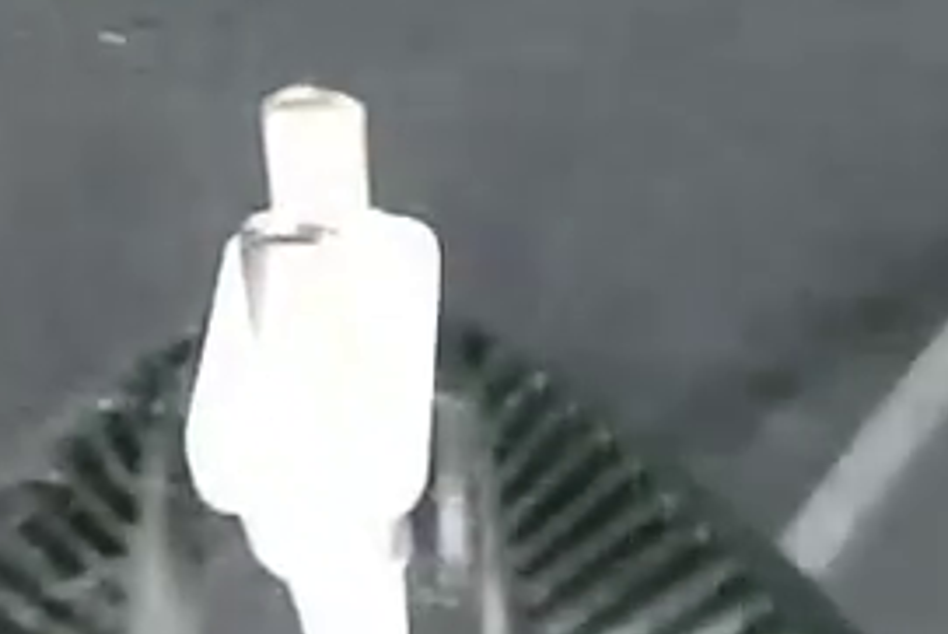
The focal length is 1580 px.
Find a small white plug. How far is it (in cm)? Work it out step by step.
Location: (316, 352)
Endpoints: (199, 378), (432, 406)
Span in pixels = √((432 - 199)² + (406 - 378)²) = 235 px
Real span ≈ 1.7 cm
Depth = focal length × real span / span in pixels = 1580 × 1.7 / 235 = 11.4 cm
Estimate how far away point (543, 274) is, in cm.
16.0
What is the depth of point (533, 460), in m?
0.109
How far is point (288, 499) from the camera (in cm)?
11.4
